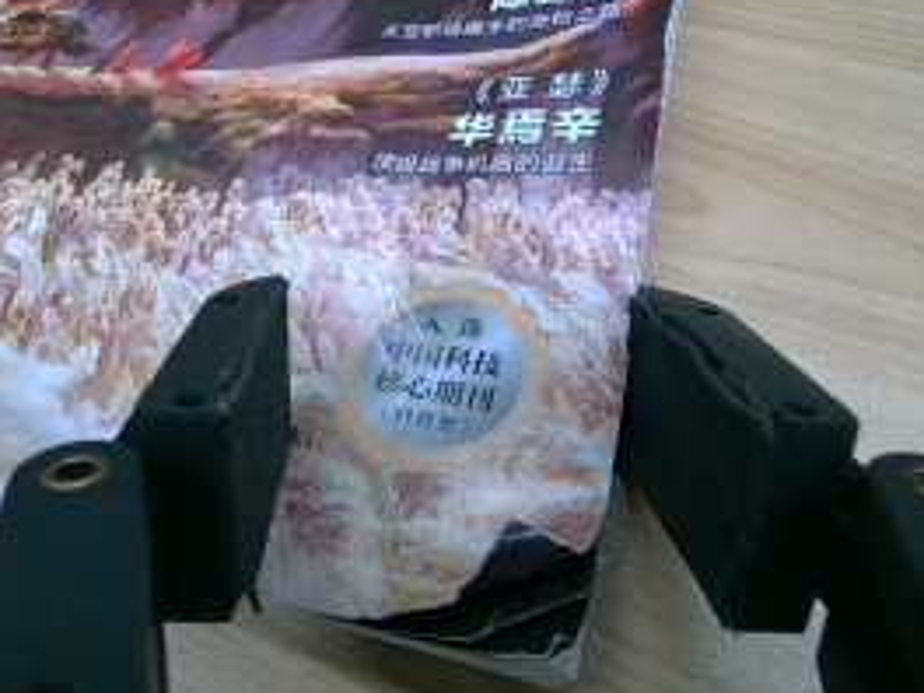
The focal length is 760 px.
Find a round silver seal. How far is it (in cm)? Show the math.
Pixel: (439, 376)
Opposite edges: (358, 376), (523, 376)
Size in the image = 523 - 358 = 165 px
Actual size: about 2.1 cm
Distance = focal length * actual size / size in the image = 760 * 2.1 / 165 = 9.7 cm
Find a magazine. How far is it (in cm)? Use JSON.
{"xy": [152, 99], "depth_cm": 15.4}
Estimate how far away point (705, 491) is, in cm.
7.7
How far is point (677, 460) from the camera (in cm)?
8.3
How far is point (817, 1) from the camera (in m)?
0.16
